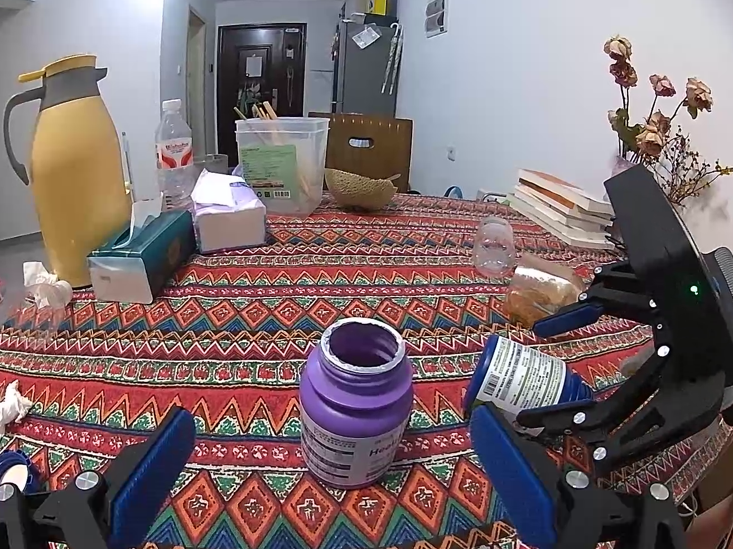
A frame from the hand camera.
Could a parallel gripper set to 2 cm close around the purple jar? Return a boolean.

False

